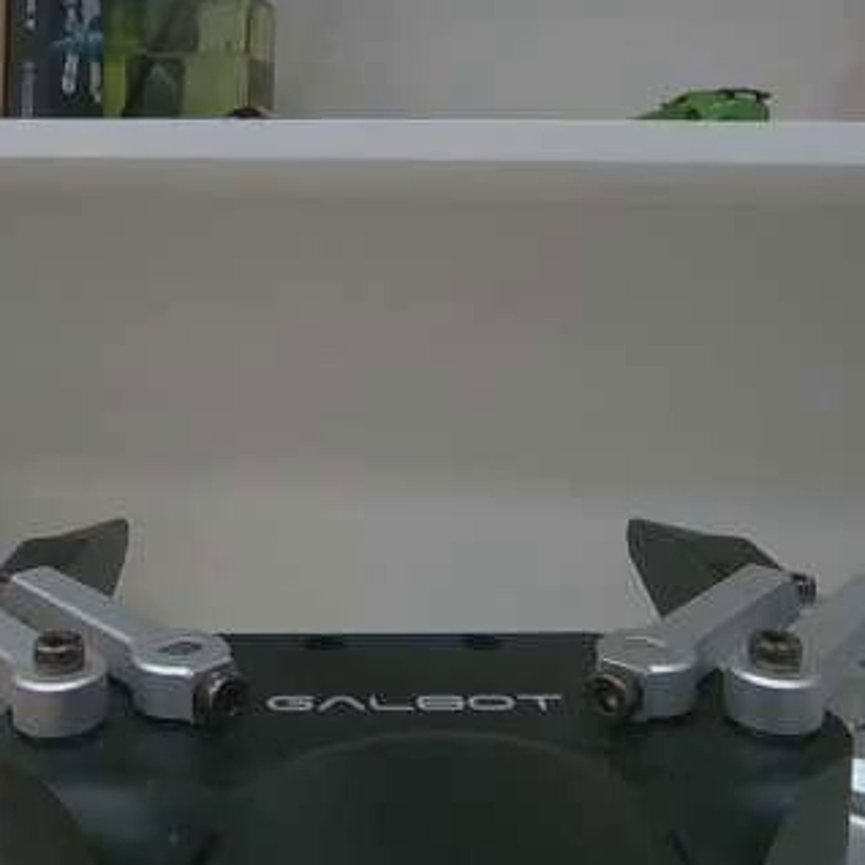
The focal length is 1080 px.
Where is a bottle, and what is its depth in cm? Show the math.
Pixel: (191, 42)
Opposite edges: (104, 28), (273, 28)
Apparent size = 273 - 104 = 169 px
Actual size: about 9.5 cm
Distance = focal length * actual size / apparent size = 1080 * 9.5 / 169 = 60.7 cm
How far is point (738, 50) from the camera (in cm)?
66.6
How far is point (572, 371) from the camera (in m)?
0.685
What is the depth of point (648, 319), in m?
0.676
